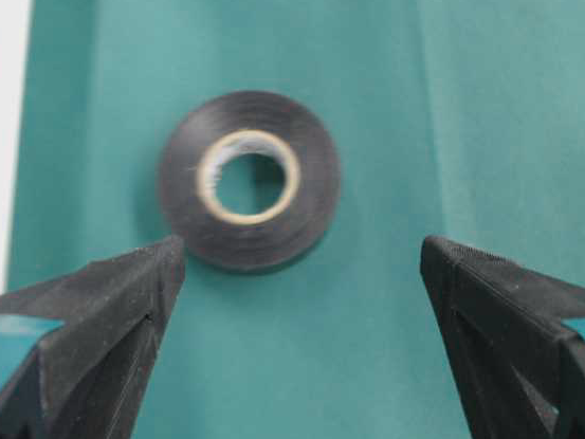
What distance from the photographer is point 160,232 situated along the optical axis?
0.871 feet

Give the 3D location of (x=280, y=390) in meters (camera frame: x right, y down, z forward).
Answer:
(-0.004, 0.064, 0.249)

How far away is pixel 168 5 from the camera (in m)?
0.293

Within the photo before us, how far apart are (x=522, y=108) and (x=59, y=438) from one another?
0.227m

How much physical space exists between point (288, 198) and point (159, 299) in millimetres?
108

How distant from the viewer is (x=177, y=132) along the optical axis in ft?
0.842

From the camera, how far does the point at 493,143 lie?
27.5cm

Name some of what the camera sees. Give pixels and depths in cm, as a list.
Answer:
- black roll (250,181): 27.1 cm

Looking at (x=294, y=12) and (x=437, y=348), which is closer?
(x=437, y=348)

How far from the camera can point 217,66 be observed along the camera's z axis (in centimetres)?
28.5

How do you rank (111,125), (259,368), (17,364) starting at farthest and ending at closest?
(111,125) > (259,368) > (17,364)

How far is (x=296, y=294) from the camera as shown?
0.849ft

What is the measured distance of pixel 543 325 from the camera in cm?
9.8

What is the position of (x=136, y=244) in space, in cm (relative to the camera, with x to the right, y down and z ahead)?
(-6.1, 1.0, 26.4)

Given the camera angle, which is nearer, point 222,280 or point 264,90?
point 222,280

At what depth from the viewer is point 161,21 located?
0.291 m

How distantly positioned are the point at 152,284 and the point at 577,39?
0.745ft

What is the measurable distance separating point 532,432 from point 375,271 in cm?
14.2
